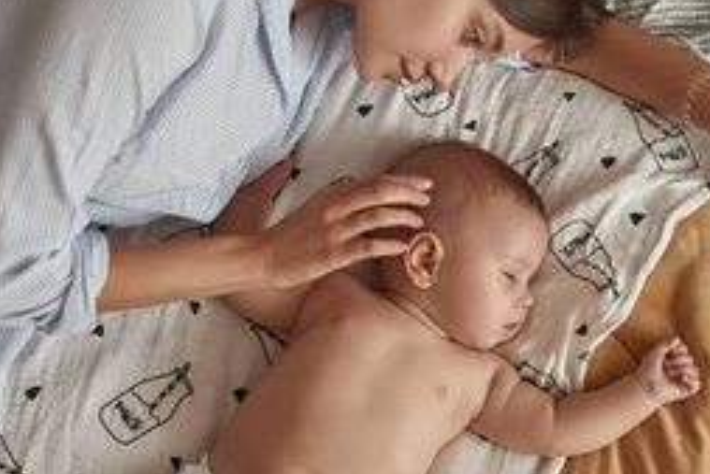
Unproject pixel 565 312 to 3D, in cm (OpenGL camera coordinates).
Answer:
(24, -8, -161)

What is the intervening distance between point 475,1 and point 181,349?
0.52 meters

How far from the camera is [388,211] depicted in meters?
1.54

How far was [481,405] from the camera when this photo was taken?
1.58m

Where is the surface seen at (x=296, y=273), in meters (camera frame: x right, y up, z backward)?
(-0.06, -0.04, -1.54)

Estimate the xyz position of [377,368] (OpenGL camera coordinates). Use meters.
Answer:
(0.02, -0.14, -1.55)

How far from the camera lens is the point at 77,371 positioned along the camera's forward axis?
1645 mm

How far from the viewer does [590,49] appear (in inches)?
65.2

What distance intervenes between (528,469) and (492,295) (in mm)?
193

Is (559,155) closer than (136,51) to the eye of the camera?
No

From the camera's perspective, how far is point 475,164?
1.61 metres

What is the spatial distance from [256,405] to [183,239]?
202 millimetres

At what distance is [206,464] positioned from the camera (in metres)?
1.56

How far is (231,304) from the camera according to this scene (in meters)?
1.66

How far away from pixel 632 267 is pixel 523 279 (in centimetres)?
13

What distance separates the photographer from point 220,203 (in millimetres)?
1646

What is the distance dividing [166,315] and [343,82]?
34 centimetres

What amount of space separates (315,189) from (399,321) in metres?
0.21

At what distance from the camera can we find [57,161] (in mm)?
1381
